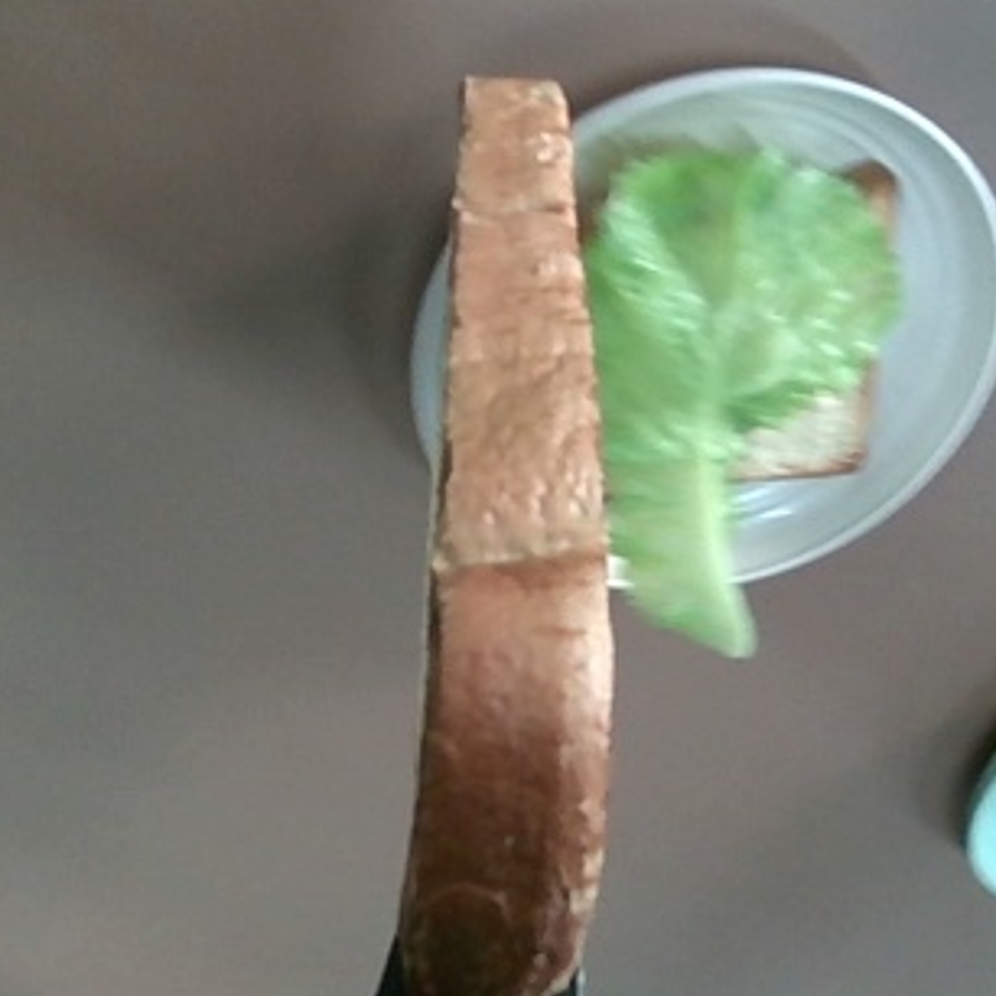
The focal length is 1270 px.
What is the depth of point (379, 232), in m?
0.394
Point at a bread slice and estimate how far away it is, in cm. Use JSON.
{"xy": [509, 815], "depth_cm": 11.8}
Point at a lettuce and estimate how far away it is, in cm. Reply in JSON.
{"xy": [740, 268], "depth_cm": 37.8}
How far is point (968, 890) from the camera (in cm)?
69.6
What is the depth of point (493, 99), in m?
0.181
